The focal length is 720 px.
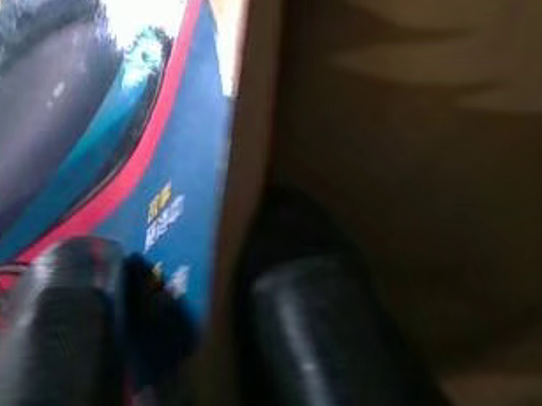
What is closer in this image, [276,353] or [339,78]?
[276,353]

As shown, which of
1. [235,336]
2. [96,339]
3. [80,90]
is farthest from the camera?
[80,90]

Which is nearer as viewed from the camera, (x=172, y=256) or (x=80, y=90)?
(x=172, y=256)

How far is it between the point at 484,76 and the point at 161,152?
0.143ft

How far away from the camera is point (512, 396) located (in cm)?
10.0

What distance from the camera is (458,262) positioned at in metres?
0.097

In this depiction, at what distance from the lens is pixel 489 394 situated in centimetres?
9.9

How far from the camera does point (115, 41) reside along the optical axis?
10.8cm

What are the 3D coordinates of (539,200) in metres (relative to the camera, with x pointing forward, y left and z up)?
(0.097, -0.034, 0.000)

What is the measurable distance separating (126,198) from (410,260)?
40 mm

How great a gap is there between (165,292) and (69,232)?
0.027 meters

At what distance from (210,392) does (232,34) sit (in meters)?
0.047

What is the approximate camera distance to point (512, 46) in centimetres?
9.7

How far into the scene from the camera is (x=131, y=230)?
3.84 inches

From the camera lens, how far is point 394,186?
0.096 metres

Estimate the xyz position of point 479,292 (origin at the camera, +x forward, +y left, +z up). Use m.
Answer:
(0.097, -0.027, -0.012)

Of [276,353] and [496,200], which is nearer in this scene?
[276,353]

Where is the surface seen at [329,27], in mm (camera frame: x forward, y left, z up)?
(97, -7, 23)

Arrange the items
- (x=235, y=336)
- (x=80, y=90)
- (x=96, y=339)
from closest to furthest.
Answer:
(x=96, y=339) → (x=235, y=336) → (x=80, y=90)

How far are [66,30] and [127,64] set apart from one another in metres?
0.017

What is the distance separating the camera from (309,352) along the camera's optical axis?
6.8cm

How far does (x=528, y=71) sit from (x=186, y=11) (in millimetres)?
46

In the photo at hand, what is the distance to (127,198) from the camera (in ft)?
0.328
